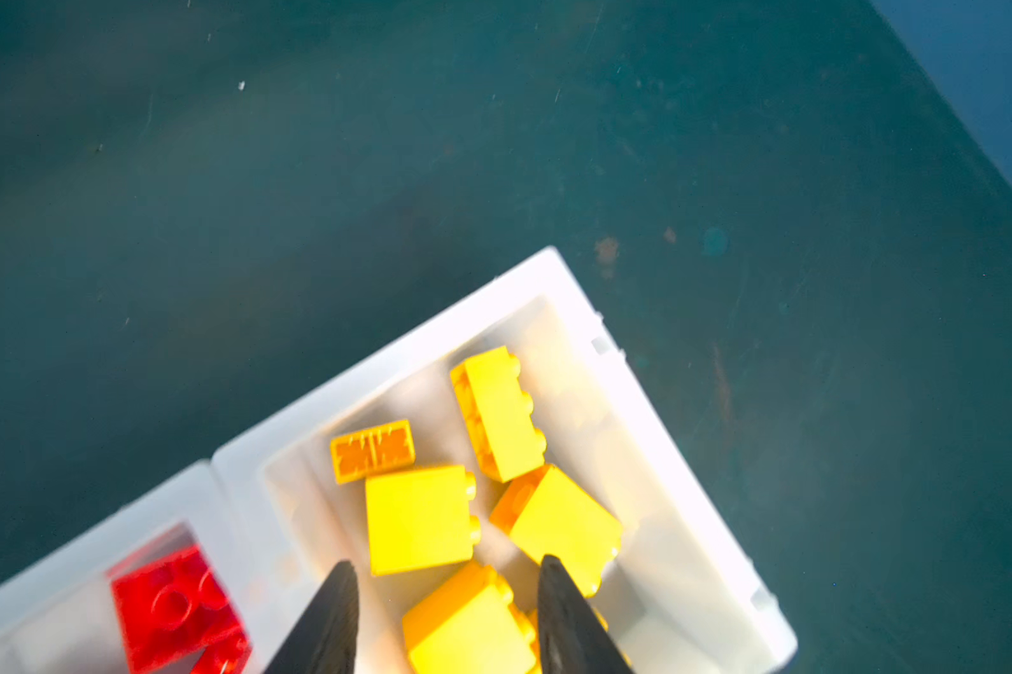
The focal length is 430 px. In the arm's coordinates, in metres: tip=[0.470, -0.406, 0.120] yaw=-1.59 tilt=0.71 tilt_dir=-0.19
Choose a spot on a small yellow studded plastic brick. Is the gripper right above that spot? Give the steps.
Small yellow studded plastic brick: at (421, 524)
Spot straight below the gripper: (413, 504)
Offset right in the picture ≈ 0.003 m
Offset up in the picture ≈ -0.006 m
Picture right, in the arm's axes = (cos(yaw), sin(yaw)) = (cos(-1.59), sin(-1.59)) = (-0.019, -1.000)
Picture up, in the arm's axes = (-sin(yaw), cos(yaw)) = (1.000, -0.019)
Move = offset right × picture right + offset up × picture up = 0.003 × (-0.019, -1.000) + (-0.006) × (1.000, -0.019) = (-0.006, -0.003) m
New position = tip + move = (0.470, -0.406) + (-0.006, -0.003) = (0.464, -0.409) m
Distance to move = √((-0.006)² + (-0.003)²) = 0.007 m
Lined up (within 0.02 m)? 0.007 < 0.02, so yes
